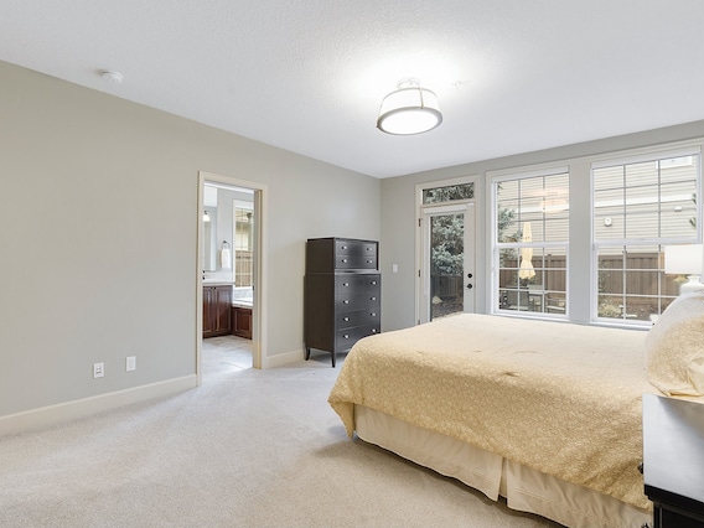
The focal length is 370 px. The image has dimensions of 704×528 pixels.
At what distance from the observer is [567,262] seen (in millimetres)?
4366

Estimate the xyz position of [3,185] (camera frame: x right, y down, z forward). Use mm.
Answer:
(-2346, -528, 2381)

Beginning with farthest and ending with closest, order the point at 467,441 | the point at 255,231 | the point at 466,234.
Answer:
the point at 466,234 > the point at 255,231 > the point at 467,441

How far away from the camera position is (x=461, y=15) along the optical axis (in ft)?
6.64

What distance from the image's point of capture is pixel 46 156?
2.57 m

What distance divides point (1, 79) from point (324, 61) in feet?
7.11

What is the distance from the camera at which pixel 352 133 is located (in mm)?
3819

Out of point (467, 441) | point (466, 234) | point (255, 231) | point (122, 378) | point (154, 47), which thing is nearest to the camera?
point (467, 441)

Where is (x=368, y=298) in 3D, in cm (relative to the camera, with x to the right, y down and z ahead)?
(21, 44, 477)

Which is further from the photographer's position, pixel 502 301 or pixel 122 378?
pixel 502 301

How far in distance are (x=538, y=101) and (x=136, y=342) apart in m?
3.87

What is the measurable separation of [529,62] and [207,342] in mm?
5050

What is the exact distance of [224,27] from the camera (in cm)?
208

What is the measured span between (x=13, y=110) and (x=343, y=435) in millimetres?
3174

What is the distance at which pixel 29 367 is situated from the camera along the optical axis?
2.48m

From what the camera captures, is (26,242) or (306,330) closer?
(26,242)

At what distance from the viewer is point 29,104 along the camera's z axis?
8.17ft

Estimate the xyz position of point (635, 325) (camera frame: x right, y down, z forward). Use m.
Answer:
(2.92, 0.64, 3.98)

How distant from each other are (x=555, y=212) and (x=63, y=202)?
4.85 metres

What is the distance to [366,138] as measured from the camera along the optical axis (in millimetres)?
3971

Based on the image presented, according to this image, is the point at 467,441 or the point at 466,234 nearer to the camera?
the point at 467,441

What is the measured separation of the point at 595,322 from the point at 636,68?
2.61 m

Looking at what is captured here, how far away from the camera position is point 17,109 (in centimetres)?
244
